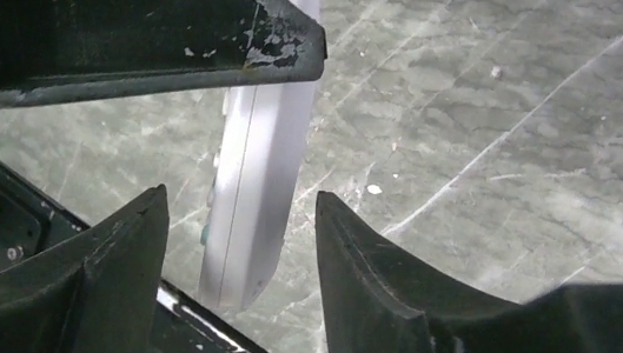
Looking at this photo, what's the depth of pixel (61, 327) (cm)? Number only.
6.9
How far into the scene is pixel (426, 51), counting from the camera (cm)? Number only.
29.6
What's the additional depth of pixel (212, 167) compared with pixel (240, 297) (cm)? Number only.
21.6
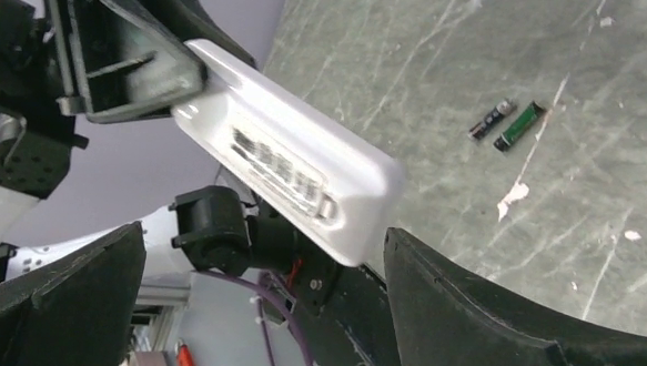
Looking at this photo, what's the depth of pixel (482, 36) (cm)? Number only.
41.7
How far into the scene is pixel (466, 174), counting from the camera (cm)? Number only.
40.6
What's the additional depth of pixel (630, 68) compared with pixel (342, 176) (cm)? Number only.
14.0
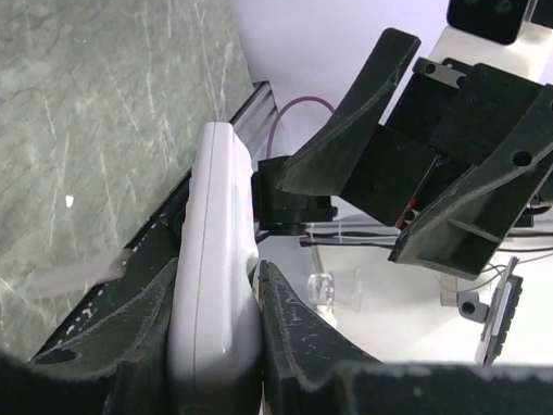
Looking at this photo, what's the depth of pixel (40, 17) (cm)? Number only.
35.3
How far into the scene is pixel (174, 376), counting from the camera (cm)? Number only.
9.3
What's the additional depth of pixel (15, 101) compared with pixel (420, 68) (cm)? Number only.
5.1
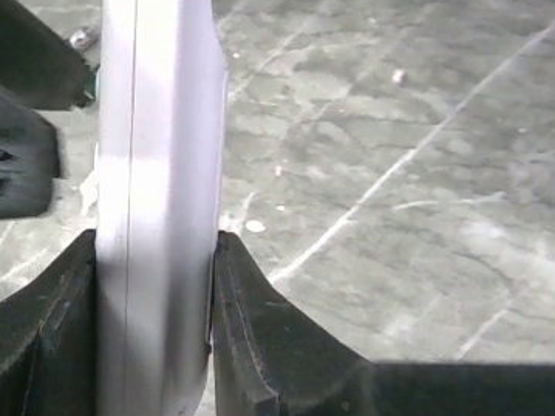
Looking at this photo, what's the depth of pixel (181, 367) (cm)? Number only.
12.3
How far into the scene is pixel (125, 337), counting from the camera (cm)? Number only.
11.8
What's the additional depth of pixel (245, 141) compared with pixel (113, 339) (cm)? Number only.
20.2
